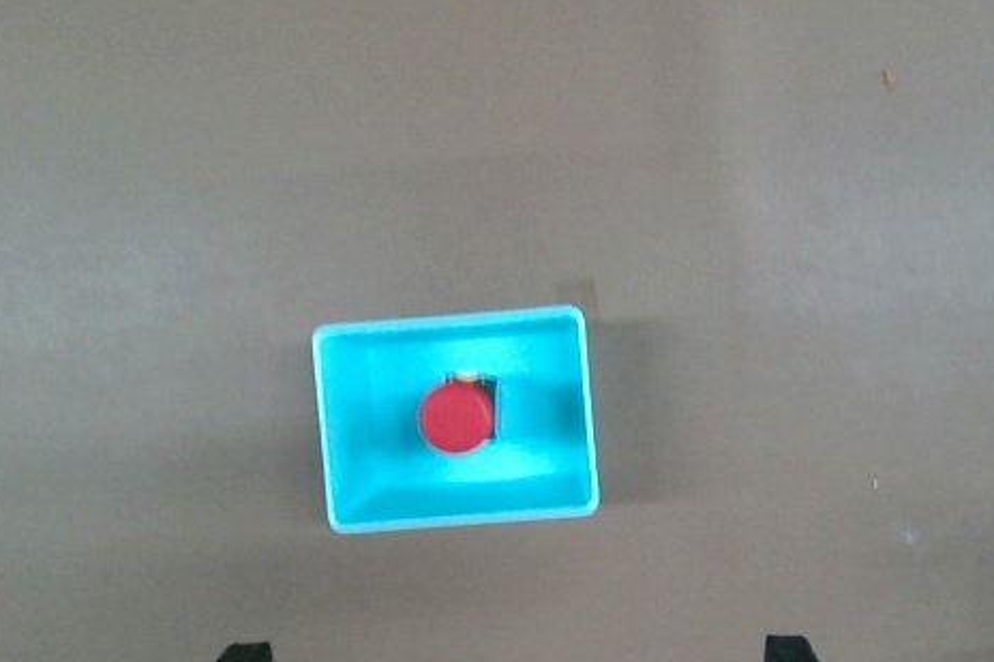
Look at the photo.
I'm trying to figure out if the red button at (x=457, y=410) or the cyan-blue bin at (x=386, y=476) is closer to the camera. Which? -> red button
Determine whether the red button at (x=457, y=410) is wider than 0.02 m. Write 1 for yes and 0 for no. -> 1
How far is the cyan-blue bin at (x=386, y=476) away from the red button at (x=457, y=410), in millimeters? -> 108
